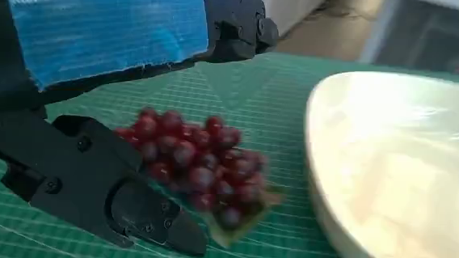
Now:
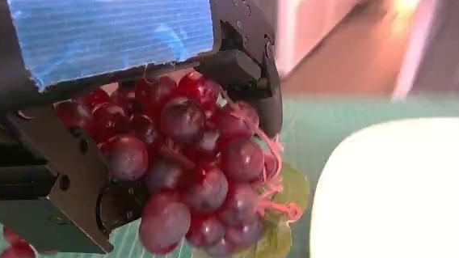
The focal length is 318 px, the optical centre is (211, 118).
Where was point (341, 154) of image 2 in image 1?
[328, 82]
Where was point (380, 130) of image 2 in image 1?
[355, 72]
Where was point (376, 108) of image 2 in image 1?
[347, 69]
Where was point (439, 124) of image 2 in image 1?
[395, 73]
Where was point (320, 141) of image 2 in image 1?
[303, 86]
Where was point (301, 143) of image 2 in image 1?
[288, 86]
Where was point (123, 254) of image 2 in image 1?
hidden
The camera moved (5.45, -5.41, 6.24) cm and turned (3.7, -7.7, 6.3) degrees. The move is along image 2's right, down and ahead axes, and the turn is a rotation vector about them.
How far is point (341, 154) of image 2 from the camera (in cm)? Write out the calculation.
Same point in image 1: (328, 82)
Lens distortion: small
Corrected for the turn = (328, 82) rotated by (-3.7, 7.7, -6.3) degrees = (374, 85)
Parallax in y = 85 − 154 = -69 px
Pixels from centre = 85 − 118 = -33 px
Depth = (focal length × move down − pixels from centre × move ahead) / parallax = (318 × (-5.41) − (-33) × 6.24) / (-69) = (-1720.38 − (-205.92)) / (-69) = -1514.46 / (-69) = 21.9 cm
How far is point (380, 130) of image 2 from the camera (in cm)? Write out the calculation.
Same point in image 1: (355, 72)
Lens distortion: small
Corrected for the turn = (355, 72) rotated by (-3.7, 7.7, -6.3) degrees = (403, 71)
Parallax in y = 71 − 130 = -59 px
Pixels from centre = 71 − 118 = -47 px
Depth = (focal length × move down − pixels from centre × move ahead) / parallax = (318 × (-5.41) − (-47) × 6.24) / (-59) = (-1720.38 − (-293.28)) / (-59) = -1427.1 / (-59) = 24.2 cm
